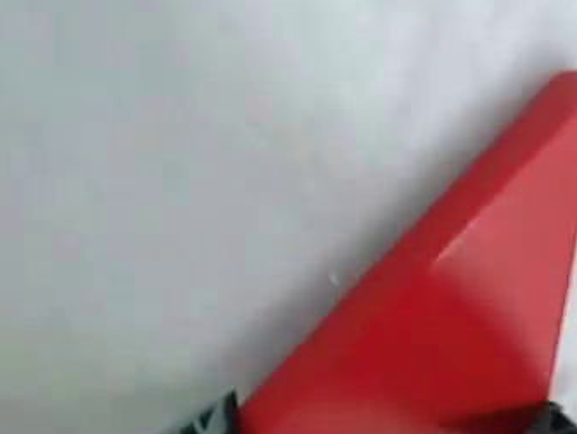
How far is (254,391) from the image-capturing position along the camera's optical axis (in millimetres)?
115

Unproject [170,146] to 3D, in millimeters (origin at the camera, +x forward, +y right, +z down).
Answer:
(101, -15, -9)

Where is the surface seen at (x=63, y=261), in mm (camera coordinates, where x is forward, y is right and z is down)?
(107, -31, 6)

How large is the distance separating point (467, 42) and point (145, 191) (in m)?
0.045

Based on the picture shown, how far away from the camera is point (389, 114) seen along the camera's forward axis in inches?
3.95

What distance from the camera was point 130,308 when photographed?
0.360ft

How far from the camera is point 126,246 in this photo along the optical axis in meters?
0.106

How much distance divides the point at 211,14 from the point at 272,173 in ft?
0.068

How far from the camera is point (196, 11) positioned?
9.4 cm

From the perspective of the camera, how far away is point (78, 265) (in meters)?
0.107

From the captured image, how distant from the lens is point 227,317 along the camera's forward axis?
0.363ft

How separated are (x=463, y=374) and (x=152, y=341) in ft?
0.150

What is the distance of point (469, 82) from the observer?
3.93 inches

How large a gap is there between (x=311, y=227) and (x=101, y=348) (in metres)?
0.036

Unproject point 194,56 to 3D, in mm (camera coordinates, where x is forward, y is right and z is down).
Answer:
(96, -11, -19)

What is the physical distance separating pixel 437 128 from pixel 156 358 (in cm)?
5.1

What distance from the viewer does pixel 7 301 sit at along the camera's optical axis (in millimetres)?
109

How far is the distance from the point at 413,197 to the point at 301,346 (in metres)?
0.027
